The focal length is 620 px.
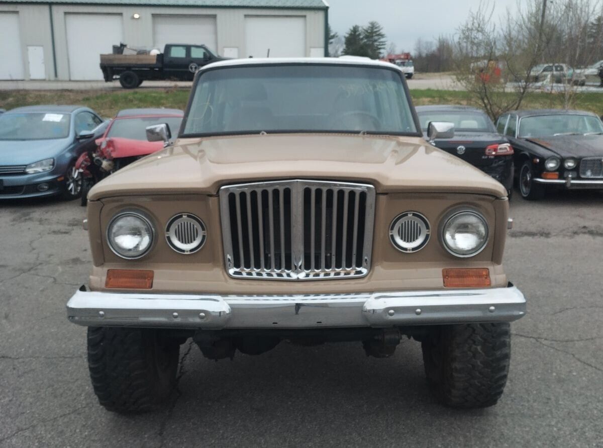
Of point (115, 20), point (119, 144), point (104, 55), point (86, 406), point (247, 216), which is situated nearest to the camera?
point (247, 216)

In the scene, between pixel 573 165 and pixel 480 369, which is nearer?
pixel 480 369

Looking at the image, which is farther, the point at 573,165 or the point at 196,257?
the point at 573,165

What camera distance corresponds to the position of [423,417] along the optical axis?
11.1 ft

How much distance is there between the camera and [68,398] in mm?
3637

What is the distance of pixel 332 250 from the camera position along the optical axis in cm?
291

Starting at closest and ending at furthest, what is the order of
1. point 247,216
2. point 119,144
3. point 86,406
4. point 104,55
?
point 247,216 → point 86,406 → point 119,144 → point 104,55

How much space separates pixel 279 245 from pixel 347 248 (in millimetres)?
326

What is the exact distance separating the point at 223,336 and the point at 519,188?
8905mm

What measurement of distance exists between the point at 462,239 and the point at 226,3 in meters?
33.7

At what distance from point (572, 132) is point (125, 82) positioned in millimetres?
20867

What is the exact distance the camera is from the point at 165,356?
351 cm

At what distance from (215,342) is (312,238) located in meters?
0.75

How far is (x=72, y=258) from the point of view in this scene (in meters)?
6.95

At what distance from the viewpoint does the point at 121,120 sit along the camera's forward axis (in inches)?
422

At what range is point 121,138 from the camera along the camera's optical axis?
980cm

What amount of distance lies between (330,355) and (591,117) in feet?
29.4

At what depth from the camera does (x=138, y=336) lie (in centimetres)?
312

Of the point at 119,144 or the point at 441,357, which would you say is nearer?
the point at 441,357

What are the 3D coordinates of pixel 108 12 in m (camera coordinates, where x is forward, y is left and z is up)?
(33.59, 10.41, 11.43)

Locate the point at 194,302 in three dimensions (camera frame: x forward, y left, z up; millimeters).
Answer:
(2785, 481, -351)

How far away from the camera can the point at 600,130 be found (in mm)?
10891

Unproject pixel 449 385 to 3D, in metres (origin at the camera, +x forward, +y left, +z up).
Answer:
(3.26, -0.78, -0.85)
